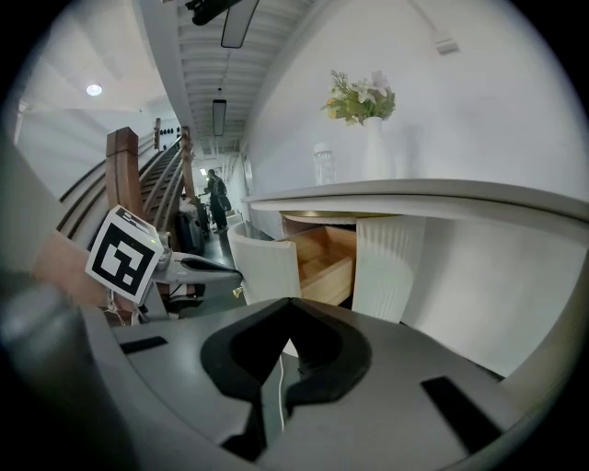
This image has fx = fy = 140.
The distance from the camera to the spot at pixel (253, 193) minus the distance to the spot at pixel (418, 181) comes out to 292 centimeters.
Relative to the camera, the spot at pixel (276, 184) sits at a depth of 174 centimeters.
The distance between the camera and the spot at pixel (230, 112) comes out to 219 centimeters.
